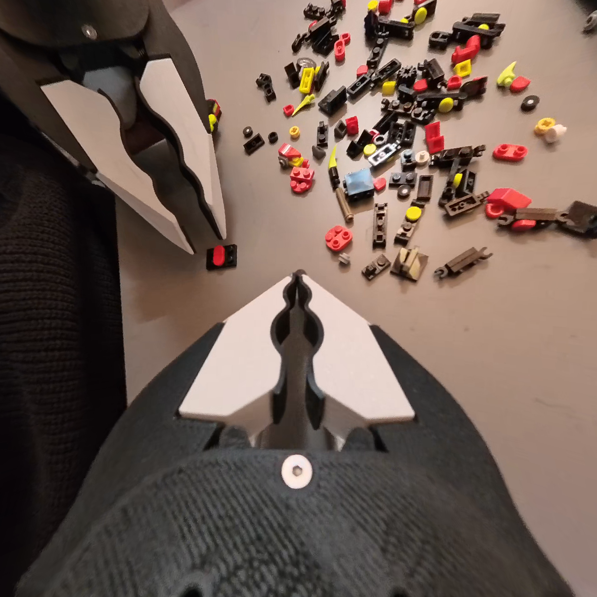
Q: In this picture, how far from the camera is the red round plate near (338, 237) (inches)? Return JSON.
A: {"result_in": 6.3}
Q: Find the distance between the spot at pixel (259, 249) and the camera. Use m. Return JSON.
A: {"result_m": 0.181}
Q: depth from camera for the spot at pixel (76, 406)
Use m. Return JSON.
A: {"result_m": 0.163}
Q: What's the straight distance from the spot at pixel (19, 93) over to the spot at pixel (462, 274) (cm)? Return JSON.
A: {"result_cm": 24.0}
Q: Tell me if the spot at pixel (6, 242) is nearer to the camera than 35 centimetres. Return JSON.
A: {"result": true}
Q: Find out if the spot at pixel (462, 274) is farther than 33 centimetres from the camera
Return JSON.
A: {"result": false}
